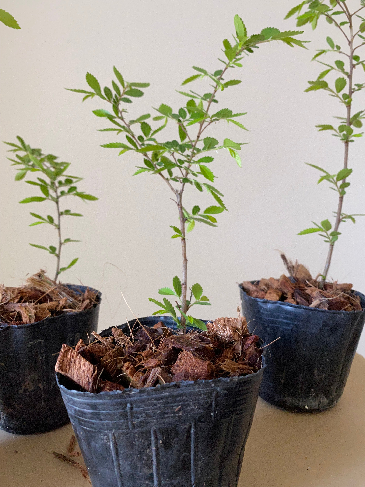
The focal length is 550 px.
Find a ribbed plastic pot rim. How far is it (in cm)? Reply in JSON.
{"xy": [167, 386], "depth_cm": 22.9}
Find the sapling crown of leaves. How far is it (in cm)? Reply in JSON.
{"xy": [187, 146], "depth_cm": 25.7}
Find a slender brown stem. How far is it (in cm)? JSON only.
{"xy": [347, 146], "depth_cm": 36.3}
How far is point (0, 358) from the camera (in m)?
0.295
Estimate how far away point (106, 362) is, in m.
0.256
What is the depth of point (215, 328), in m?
0.286
